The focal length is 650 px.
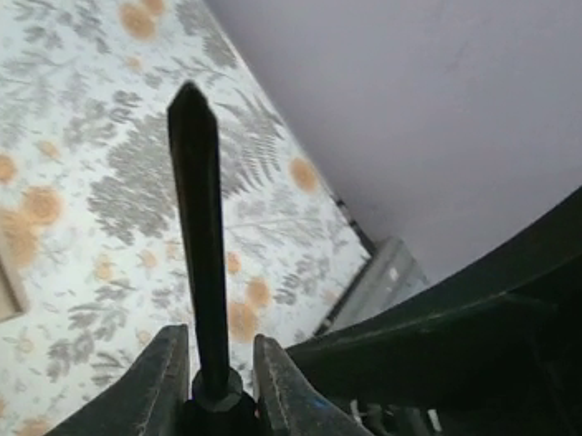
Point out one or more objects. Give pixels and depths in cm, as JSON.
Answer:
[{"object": "screwdriver", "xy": [200, 222], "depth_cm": 9.2}]

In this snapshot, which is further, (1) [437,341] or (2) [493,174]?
(2) [493,174]

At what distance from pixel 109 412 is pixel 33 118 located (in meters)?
0.45

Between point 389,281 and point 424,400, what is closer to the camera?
point 424,400

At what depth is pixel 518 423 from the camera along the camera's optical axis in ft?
0.69

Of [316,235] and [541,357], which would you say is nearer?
[541,357]

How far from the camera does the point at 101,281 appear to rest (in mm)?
482

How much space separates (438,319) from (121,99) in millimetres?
441

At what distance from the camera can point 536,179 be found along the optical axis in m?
0.71

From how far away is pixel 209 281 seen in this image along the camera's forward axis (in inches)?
3.88

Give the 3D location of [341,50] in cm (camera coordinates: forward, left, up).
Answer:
(72.9, -5.3, 18.1)

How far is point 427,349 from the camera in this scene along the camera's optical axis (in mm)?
205

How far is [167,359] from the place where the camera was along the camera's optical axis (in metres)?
0.12

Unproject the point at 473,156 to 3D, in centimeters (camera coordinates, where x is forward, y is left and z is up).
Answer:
(72.3, -19.4, 6.5)

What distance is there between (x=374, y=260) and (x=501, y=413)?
0.56 metres

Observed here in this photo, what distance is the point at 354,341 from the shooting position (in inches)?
7.88

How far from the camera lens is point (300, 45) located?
2.446 ft

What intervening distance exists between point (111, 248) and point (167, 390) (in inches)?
16.42
